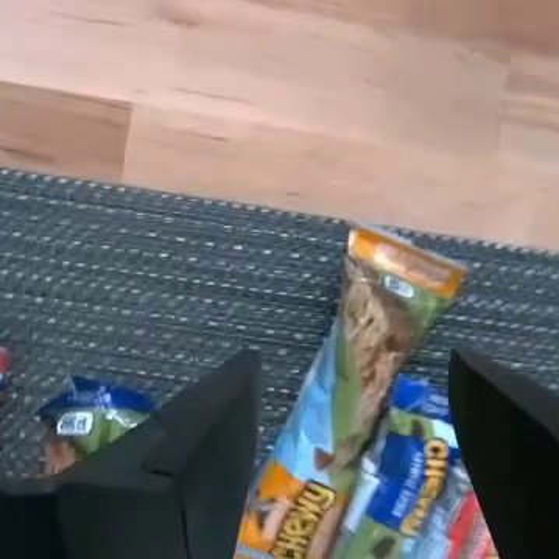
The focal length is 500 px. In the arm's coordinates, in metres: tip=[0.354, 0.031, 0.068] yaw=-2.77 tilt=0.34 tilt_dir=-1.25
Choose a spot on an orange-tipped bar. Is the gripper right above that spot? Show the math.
Orange-tipped bar: at (380, 333)
Where the gripper would land: (330, 327)
Offset right in the picture ≈ 0.018 m
Offset up in the picture ≈ -0.002 m
Picture right, in the arm's axes = (cos(yaw), sin(yaw)) = (cos(-2.77), sin(-2.77)) = (-0.932, -0.363)
Picture up, in the arm's axes = (-sin(yaw), cos(yaw)) = (0.363, -0.932)
Move = offset right × picture right + offset up × picture up = 0.018 × (-0.932, -0.363) + (-0.002) × (0.363, -0.932) = (-0.018, -0.005) m
Goal = tip + move = (0.354, 0.031) + (-0.018, -0.005) = (0.336, 0.026) m
Distance to move = √((-0.018)² + (-0.005)²) = 0.019 m
Lined up (within 0.02 m)? 0.019 < 0.02, so yes
